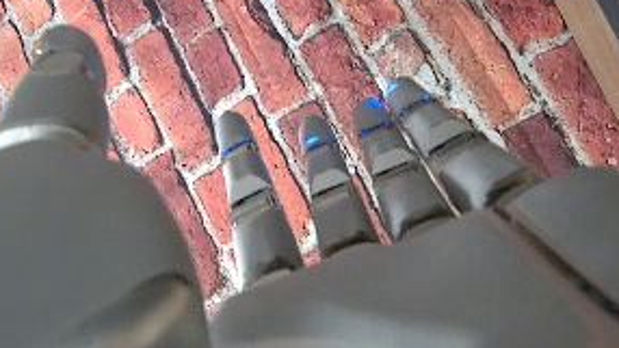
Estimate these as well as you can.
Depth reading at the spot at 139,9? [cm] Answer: 62.5 cm
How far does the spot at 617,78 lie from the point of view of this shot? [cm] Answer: 46.8 cm
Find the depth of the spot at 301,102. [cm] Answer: 58.1 cm
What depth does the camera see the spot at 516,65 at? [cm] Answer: 53.7 cm
